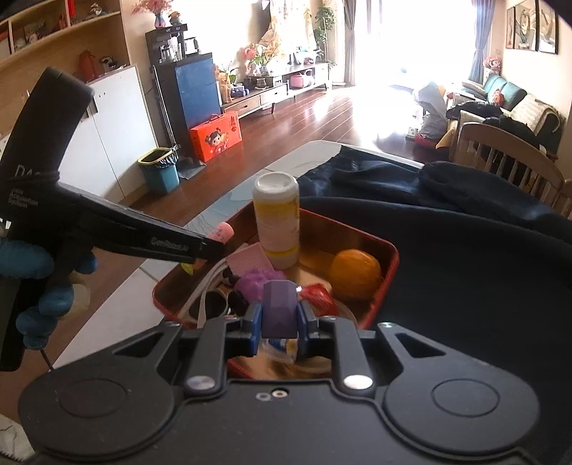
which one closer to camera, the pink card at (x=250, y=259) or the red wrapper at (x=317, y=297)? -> the red wrapper
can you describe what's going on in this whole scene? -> a black gripper is in front of a reddish-brown box full of small items, including a round orange thing and a tall container with a white lid. the box sits on a table partly covered by a dark cloth, and another black device is held by a blue-gloved hand on the left. behind it is a bright living space with a wooden floor, cabinets and a wooden chair.
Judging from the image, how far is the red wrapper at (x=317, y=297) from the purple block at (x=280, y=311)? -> roughly 4.5 inches
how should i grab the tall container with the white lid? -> around its sides, keeping it upright
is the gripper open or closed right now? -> closed on a purple block
